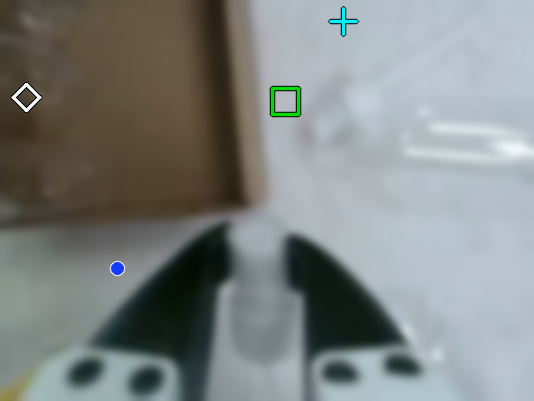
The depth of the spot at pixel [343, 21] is 9.0 inches.
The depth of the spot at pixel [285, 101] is 9.2 inches.
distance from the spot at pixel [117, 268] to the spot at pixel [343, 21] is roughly 8.2 inches
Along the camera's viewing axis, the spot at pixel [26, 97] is 9.8 inches out.
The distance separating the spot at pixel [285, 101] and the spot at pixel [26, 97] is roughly 6.8 inches.
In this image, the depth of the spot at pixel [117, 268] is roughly 9.5 inches.
